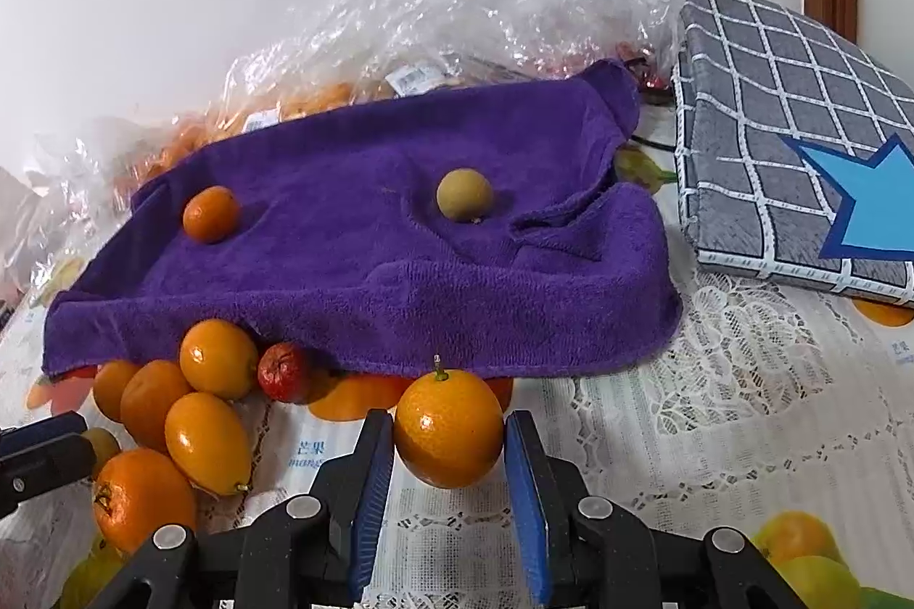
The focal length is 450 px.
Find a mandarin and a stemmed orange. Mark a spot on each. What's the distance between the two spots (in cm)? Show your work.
Mandarin: pixel (210, 213), depth ≈ 25.7 cm
Stemmed orange: pixel (450, 429), depth ≈ 10.9 cm
Offset across the image ≈ 18.1 cm
Depth offset = 25.7 − 10.9 = 14.8 cm
Distance = √(offset across the image² + depth offset²) = √(18.1² + 14.8²) = 23.4 cm
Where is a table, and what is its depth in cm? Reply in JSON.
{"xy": [767, 433], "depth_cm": 11.7}
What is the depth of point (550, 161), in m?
0.248
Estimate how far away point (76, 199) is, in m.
0.337
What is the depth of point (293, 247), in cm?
24.3
